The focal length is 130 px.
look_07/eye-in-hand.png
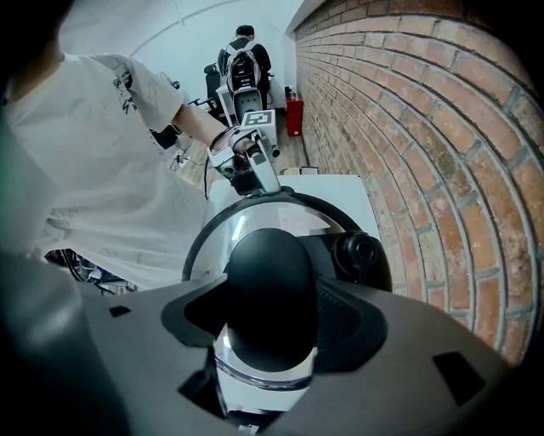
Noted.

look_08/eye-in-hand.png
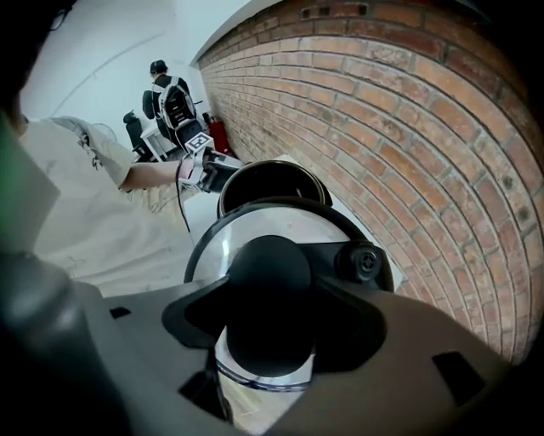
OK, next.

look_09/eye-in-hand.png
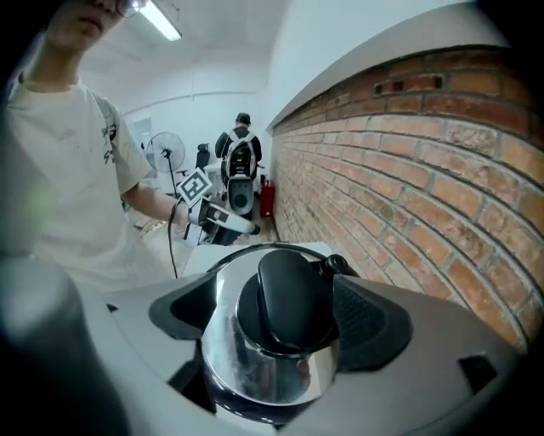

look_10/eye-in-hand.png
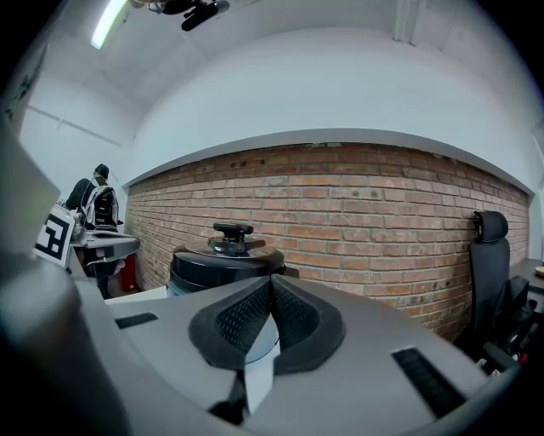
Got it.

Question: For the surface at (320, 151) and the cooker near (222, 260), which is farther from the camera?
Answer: surface at (320, 151)

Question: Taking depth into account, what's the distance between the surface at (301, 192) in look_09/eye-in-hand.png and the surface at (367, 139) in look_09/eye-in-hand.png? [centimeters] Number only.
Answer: 59.8

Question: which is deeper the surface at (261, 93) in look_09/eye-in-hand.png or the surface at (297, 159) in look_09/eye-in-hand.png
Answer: surface at (261, 93) in look_09/eye-in-hand.png

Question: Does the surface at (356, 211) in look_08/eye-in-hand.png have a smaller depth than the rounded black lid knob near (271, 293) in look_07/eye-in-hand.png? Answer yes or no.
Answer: No

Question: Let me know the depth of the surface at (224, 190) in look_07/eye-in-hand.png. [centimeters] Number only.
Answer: 48.8

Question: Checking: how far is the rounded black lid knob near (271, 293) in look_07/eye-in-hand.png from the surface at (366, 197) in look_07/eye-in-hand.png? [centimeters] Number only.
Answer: 46.7

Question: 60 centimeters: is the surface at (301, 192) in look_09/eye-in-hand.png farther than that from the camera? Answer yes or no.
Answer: Yes

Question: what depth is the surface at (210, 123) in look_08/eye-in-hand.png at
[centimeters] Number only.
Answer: 152.3

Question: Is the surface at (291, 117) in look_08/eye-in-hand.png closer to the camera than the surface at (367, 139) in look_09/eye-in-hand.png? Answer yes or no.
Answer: No

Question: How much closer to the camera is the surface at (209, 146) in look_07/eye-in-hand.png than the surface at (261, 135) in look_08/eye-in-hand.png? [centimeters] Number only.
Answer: 56.3

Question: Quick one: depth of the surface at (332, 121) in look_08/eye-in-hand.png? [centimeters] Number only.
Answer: 35.1

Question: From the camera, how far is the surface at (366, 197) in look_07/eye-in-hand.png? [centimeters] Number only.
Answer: 39.3

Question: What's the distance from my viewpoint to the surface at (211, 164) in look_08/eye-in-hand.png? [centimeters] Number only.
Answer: 31.9

